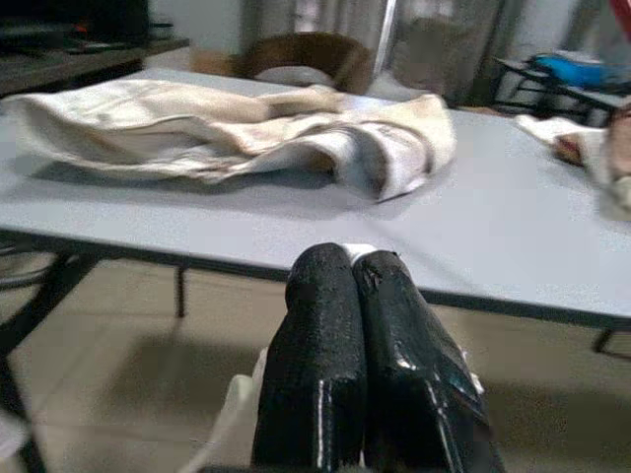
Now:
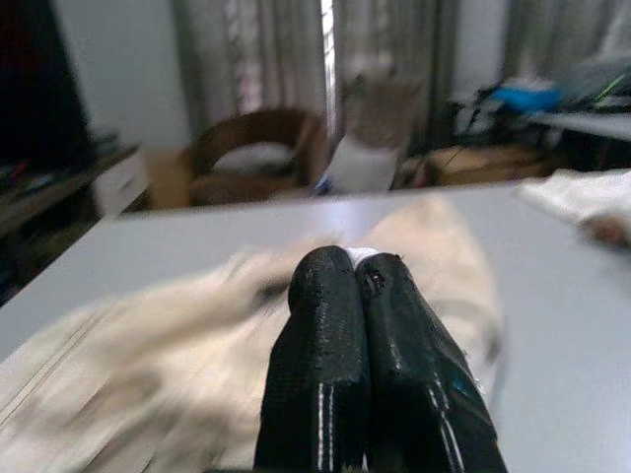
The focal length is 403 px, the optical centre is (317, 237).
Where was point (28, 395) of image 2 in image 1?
[106, 109]
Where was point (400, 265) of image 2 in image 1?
on the gripper
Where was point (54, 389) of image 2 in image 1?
[122, 113]
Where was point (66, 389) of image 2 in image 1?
[129, 115]
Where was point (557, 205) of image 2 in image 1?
[541, 133]
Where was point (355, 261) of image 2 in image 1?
on the gripper
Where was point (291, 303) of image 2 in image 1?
on the gripper
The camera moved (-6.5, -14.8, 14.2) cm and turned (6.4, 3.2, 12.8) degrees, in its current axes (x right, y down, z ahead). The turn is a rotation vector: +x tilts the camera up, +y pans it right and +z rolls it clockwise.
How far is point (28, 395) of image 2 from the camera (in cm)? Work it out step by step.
Same point in image 1: (106, 109)
Lens distortion: small
Without the rotation = (106, 109) rotated by (-6.4, -3.2, -12.8) degrees = (63, 206)
Shift in y = 206 - 395 = -189 px
Pixels from centre = 206 - 237 = -31 px
Depth = (focal length · move down - pixels from centre · move ahead) / shift = (403 · (-14.8) - (-31) · 14.2) / (-189) = (-5964.4 - (-440.2)) / (-189) = -5524.2 / (-189) = 29.2 cm
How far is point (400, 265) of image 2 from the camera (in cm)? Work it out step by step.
Same point in image 1: it moves with the camera, so can't triangulate
Depth ≈ 9.1 cm
